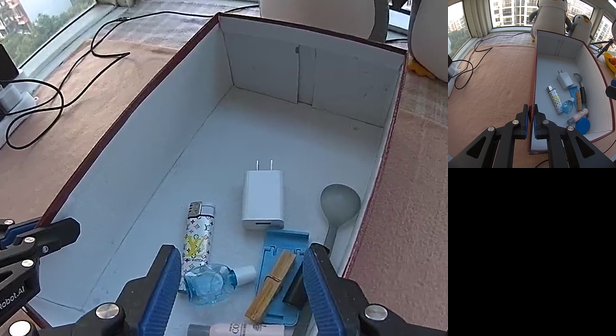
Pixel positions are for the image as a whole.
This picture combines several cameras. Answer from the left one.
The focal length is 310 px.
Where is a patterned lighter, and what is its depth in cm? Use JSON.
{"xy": [196, 237], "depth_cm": 25.4}
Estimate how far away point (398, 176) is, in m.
0.273
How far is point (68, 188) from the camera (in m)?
0.193
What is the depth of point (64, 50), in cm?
49.1
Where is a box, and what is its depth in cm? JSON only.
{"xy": [340, 62], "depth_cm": 26.4}
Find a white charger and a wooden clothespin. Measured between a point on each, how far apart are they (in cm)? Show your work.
White charger: at (263, 199), depth ≈ 25.3 cm
Wooden clothespin: at (273, 286), depth ≈ 21.7 cm
Difference in the image plane ≈ 6.3 cm
Depth difference = 25.3 − 21.7 = 3.6 cm
Straight-line distance = √(difference in the image plane² + depth difference²) = √(6.3² + 3.6²) = 7.3 cm
